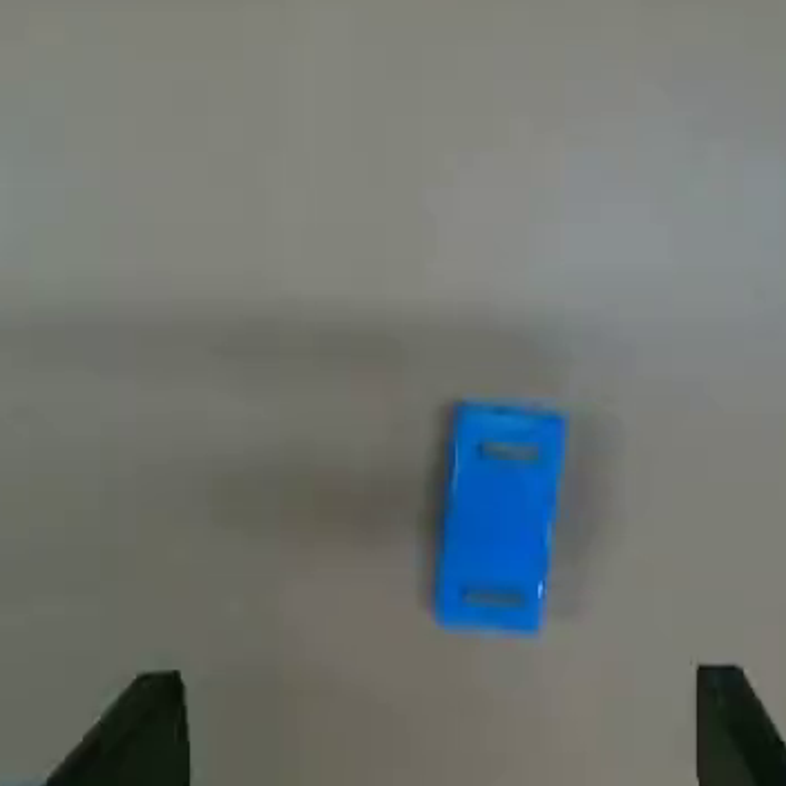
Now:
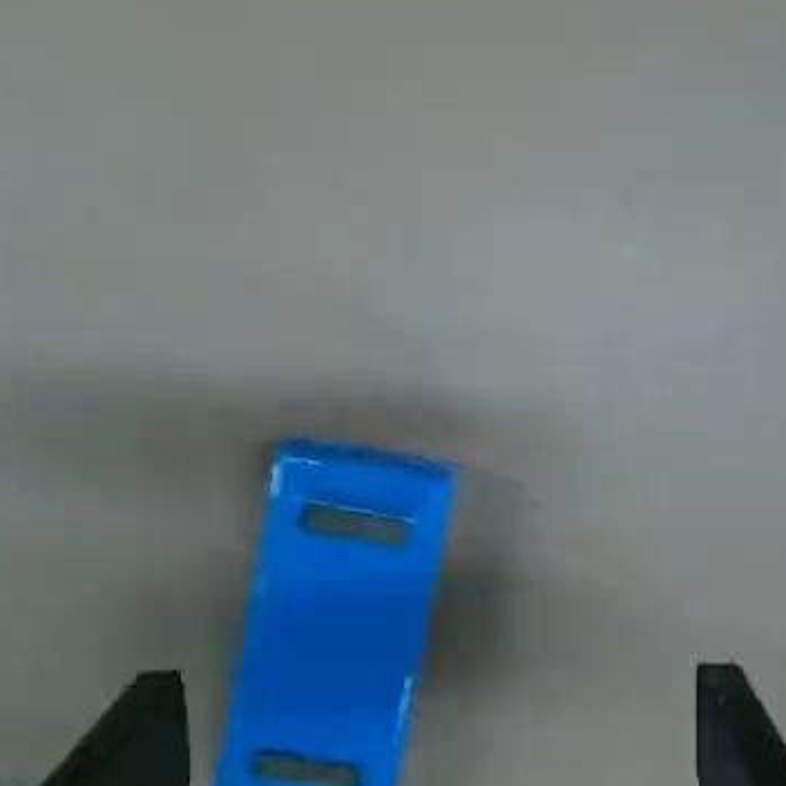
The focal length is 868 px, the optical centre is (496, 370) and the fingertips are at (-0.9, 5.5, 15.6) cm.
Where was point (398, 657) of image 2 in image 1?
[539, 535]
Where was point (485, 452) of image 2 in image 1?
[585, 390]
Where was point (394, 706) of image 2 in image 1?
[538, 563]
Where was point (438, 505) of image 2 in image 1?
[559, 441]
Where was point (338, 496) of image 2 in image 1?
[498, 439]
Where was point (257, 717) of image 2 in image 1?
[458, 565]
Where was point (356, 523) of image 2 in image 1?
[510, 452]
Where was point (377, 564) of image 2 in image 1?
[523, 478]
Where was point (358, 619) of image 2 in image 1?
[515, 510]
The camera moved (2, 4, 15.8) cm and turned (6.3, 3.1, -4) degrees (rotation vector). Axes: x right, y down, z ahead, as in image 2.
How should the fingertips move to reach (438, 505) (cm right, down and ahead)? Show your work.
Match in image 1: (559, 441)
Lens distortion: small
With the camera's turn undone = (559, 441) rotated by (-6.3, -3.1, 4) degrees = (504, 541)
Disparity in x = 504 - 438 = 66 px
Pixels from centre = 504 - 496 = 8 px
Depth = (focal length × move right - pixels from centre × move ahead) / disparity = (868 × 2 - 8 × 15.8) / 66 = (1736 - 126.4) / 66 = 1609.6 / 66 = 24.4 cm
Right of the camera = (x - centre x) × depth / focal length = (438 - 496) × 24.4 / 868 = -1.6 cm
Down from the camera = (y - centre y) × depth / focal length = (505 - 370) × 24.4 / 868 = 3.8 cm
Offset = (right, down, depth) - fingertips = (-1.6, 3.8, 24.4) - (-0.9, 5.5, 15.6) = (-0.7, -1.7, 8.8) cm
Between the fingers? no
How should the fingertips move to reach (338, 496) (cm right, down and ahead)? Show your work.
Match in image 1: (498, 439)
Lens distortion: small
With the camera's turn undone = (498, 439) rotated by (-6.3, -3.1, 4) degrees = (442, 535)
Disparity in x = 442 - 338 = 104 px
Pixels from centre = 442 - 496 = -54 px
Depth = (focal length × move right - pixels from centre × move ahead) / disparity = (868 × 2 - (-54) × 15.8) / 104 = (1736 - (-853.2)) / 104 = 2589.2 / 104 = 24.9 cm
Right of the camera = (x - centre x) × depth / focal length = (338 - 496) × 24.9 / 868 = -4.5 cm
Down from the camera = (y - centre y) × depth / focal length = (496 - 370) × 24.9 / 868 = 3.6 cm
Offset = (right, down, depth) - fingertips = (-4.5, 3.6, 24.9) - (-0.9, 5.5, 15.6) = (-3.6, -1.9, 9.3) cm
Between the fingers? no
